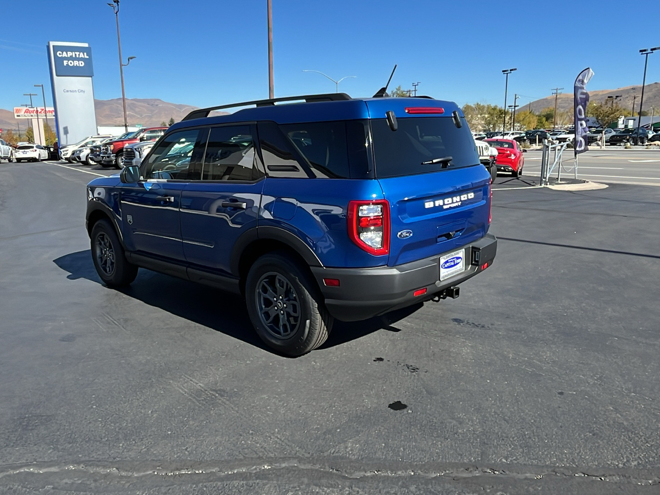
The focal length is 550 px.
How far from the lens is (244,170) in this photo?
4.41 meters

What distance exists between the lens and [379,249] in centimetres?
373

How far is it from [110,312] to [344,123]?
122 inches

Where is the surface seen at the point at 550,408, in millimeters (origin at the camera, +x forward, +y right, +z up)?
(3482, 1346, -989)

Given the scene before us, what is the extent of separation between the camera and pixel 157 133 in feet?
78.5

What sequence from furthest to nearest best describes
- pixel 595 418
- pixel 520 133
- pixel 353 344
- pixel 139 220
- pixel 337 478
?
pixel 520 133 → pixel 139 220 → pixel 353 344 → pixel 595 418 → pixel 337 478

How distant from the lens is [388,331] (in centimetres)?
483

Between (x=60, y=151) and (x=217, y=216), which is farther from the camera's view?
(x=60, y=151)

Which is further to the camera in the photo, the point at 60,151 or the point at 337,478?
the point at 60,151

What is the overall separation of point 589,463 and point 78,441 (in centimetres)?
278

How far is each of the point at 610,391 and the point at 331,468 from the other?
6.58 ft

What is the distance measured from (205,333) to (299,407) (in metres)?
1.59

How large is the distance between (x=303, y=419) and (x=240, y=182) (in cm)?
199

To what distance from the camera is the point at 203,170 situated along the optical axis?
15.8ft

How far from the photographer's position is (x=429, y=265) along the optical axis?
404cm

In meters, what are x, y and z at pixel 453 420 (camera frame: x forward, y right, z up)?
(3.34, 0.73, -1.03)

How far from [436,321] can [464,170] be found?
4.67 ft

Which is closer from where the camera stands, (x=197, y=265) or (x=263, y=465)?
(x=263, y=465)

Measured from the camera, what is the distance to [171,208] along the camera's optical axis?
5042 millimetres

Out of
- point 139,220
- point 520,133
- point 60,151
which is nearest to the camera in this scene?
point 139,220

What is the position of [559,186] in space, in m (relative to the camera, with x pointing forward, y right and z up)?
(16.39, 6.58, 1.75)

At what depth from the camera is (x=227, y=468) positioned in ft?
9.34

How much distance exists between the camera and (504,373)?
13.0 feet
